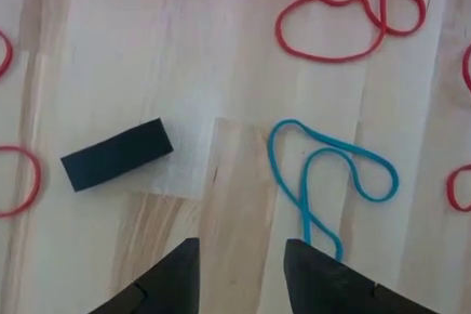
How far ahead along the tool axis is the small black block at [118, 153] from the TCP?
7.6 centimetres
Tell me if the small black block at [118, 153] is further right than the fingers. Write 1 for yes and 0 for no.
0
